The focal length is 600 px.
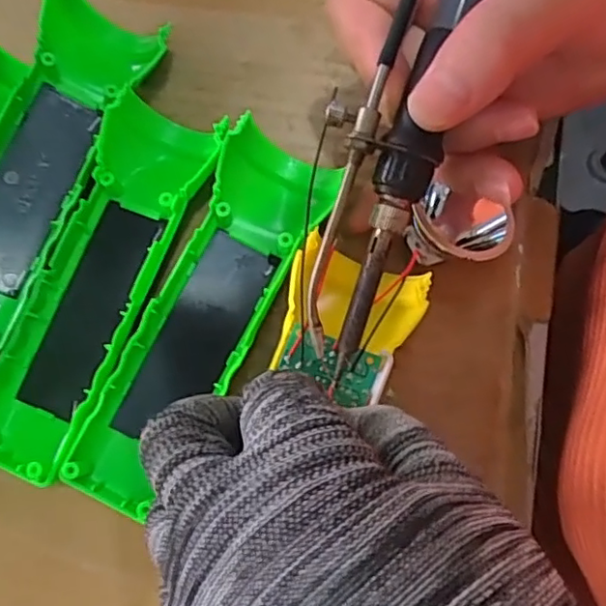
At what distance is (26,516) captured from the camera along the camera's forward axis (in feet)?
0.744

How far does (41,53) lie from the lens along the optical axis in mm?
260

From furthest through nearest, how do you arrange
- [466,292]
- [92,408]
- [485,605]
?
1. [466,292]
2. [92,408]
3. [485,605]

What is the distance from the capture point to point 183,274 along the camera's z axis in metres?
0.244

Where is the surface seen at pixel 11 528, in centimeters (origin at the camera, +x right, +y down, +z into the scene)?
(-11.6, 8.9, 22.6)

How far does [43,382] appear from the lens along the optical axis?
24.3 cm

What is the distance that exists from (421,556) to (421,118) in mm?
133

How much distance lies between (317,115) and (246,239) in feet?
0.246

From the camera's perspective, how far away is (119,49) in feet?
0.943

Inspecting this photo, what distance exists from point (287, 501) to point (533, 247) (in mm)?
191

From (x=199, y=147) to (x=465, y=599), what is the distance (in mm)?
218

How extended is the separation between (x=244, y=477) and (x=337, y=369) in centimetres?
8.7

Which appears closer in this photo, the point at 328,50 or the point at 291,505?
the point at 291,505

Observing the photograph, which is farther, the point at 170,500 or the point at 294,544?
the point at 170,500

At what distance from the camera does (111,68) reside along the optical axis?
28.5 cm

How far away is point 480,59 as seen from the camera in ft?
0.611

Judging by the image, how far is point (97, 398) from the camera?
0.736 ft

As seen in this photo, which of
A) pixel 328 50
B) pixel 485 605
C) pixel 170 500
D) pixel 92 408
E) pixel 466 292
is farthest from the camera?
pixel 328 50

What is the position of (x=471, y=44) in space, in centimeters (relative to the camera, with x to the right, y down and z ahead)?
(4.9, -7.6, 18.7)

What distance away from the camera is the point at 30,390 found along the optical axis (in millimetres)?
242

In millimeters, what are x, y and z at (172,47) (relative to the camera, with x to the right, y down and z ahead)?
(-63, -122, 296)

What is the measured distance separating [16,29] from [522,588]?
33.3cm
